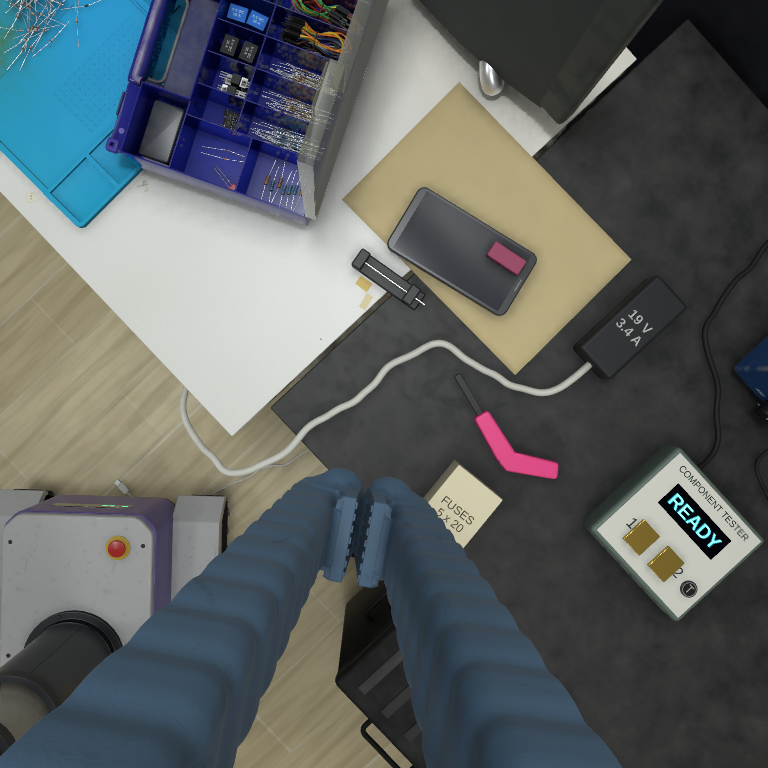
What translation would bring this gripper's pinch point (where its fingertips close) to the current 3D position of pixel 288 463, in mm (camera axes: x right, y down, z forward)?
(-212, 118, 1112)

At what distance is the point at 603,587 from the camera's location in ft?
2.20

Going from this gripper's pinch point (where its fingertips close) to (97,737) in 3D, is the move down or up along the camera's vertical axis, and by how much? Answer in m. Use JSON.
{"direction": "up", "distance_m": 0.022}

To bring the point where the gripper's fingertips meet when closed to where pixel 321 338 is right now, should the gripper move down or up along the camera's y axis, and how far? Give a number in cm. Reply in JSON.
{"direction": "up", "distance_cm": 11.9}

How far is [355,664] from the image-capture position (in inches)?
42.49

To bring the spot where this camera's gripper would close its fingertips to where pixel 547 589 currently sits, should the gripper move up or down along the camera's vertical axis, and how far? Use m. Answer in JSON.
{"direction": "down", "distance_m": 0.161}

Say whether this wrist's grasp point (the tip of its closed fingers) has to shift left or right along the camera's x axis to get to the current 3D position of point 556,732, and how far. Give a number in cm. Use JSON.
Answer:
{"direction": "right", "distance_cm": 4.2}

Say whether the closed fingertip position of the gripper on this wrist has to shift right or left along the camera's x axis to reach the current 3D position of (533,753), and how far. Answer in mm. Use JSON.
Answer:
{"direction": "right", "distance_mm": 36}

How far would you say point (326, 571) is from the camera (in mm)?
261

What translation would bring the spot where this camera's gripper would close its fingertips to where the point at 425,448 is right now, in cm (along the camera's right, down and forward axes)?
(5.8, 0.3, 36.8)

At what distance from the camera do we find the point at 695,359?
26.19 inches

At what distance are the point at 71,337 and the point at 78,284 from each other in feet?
0.41

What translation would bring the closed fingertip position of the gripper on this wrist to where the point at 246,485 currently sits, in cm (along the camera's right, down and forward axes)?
(-31.2, 17.0, 111.8)

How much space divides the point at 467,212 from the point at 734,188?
0.980ft

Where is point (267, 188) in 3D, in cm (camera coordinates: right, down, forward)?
(-12.6, -21.1, 64.6)

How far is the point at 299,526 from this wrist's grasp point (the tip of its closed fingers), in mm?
90

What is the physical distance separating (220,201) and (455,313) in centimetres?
28.3

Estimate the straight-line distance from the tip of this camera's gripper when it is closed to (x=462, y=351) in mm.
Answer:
393

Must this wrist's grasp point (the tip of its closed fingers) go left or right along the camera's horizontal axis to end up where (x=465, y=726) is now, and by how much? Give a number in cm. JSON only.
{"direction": "right", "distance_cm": 2.8}

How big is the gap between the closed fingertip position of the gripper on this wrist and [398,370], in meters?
0.38
